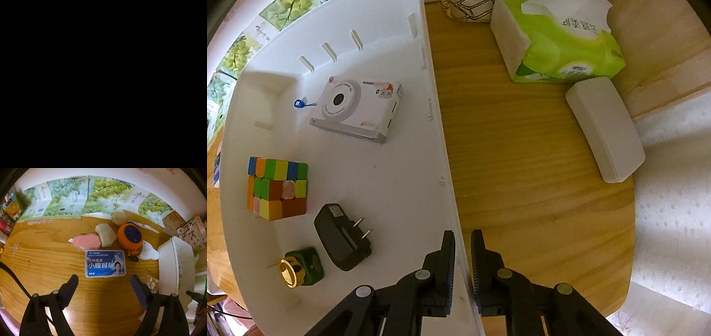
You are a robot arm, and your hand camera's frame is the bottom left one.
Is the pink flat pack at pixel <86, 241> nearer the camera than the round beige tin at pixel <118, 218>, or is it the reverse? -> The pink flat pack
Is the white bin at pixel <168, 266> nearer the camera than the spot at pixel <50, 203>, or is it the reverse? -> The white bin at pixel <168, 266>
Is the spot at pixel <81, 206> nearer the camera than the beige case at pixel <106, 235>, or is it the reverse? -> The beige case at pixel <106, 235>
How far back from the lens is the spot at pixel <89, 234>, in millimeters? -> 196 millimeters
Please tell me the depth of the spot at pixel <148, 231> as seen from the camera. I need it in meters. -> 0.26 meters
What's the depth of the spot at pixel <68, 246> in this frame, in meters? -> 0.20 meters
